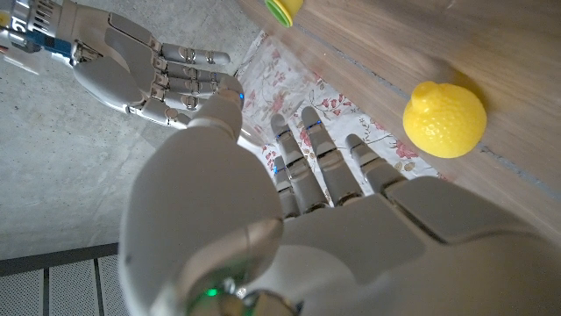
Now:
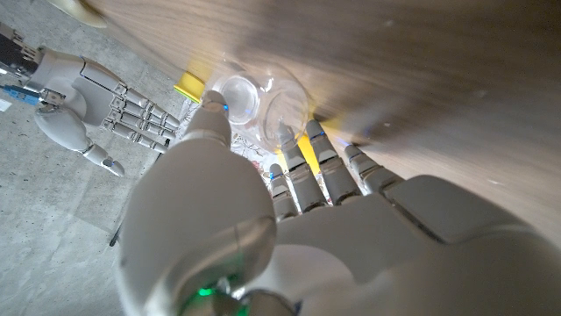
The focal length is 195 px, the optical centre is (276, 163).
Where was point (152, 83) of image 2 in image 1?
[224, 14]
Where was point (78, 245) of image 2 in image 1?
[141, 162]
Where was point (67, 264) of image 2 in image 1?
[132, 176]
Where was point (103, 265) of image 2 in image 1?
hidden
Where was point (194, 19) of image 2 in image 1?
out of view
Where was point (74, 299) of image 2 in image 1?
hidden
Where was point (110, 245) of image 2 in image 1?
hidden
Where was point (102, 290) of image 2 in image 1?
hidden
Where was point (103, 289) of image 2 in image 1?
hidden
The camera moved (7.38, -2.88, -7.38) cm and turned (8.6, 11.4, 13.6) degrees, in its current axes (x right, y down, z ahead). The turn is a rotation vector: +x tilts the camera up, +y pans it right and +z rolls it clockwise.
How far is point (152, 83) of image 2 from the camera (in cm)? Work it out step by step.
Match in image 1: (224, 14)
Lens distortion: small, but non-square pixels can throw off triangulation
Depth ≈ 87.8 cm
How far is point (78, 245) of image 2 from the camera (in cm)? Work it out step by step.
Match in image 1: (141, 162)
Lens distortion: small, but non-square pixels can throw off triangulation
Depth ≈ 93.2 cm
